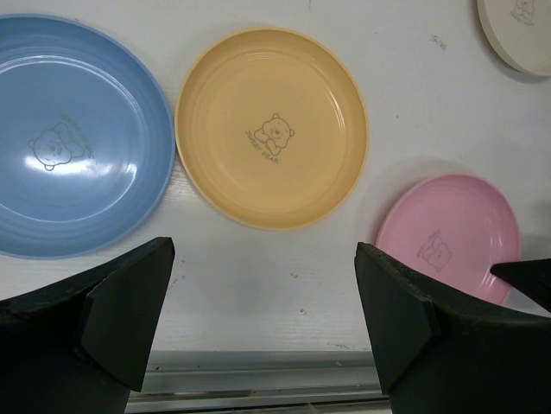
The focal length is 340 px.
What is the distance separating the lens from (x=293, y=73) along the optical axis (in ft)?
1.162

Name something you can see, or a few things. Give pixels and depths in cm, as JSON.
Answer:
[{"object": "blue plate", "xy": [72, 138], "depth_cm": 29.6}]

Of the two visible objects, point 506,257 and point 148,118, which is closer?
point 148,118

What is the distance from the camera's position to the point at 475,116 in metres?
0.435

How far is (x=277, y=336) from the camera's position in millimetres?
360

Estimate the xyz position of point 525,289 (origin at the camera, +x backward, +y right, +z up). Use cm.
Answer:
(-40.0, 29.9, -9.8)

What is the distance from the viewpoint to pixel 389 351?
0.103 m

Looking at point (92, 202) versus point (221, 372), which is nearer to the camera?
point (92, 202)

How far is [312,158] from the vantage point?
36.4 cm

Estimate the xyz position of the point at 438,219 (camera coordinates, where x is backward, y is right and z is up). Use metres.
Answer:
(-0.416, 0.201, -0.015)

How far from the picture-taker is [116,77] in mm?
302

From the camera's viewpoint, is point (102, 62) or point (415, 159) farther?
point (415, 159)

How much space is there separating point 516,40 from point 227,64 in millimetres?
397

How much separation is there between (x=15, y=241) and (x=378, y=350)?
0.298 metres

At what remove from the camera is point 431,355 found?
0.076 meters

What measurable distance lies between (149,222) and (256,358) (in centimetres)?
17.8

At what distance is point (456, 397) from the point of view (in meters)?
0.069

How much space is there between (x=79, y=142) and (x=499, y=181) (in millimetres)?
496
